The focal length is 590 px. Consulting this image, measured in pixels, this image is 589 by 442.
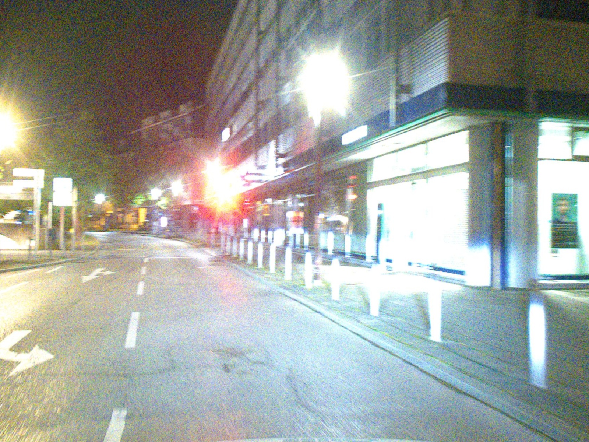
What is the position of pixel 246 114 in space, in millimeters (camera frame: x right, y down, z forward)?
(-3046, -6392, 37465)

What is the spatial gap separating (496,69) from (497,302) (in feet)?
14.8

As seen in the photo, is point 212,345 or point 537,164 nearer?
point 212,345

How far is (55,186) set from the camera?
126 feet

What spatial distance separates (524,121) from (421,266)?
5.31 metres

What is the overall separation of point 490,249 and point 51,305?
30.5ft

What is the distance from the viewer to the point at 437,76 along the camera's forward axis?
39.7ft

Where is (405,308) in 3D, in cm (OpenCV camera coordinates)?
(183, 139, 985)

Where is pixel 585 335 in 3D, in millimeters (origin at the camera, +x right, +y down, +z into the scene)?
(3706, 1391, 7553)

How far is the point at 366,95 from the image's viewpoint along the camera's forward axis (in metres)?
16.4

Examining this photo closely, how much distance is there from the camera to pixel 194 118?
245ft

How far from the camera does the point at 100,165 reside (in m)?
37.7

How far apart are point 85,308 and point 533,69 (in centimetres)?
956

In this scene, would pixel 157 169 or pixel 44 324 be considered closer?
pixel 44 324

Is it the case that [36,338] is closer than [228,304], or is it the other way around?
[36,338]

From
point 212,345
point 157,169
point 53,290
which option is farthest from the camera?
point 157,169

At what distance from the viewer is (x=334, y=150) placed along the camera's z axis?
18.2 m

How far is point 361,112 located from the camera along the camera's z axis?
54.9ft

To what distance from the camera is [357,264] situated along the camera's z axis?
67.1 feet

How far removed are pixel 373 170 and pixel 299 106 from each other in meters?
7.20

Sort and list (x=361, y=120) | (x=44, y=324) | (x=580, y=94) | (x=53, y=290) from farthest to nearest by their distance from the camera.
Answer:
1. (x=361, y=120)
2. (x=53, y=290)
3. (x=580, y=94)
4. (x=44, y=324)

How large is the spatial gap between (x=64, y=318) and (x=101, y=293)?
3.32 meters

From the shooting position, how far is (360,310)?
9.66m
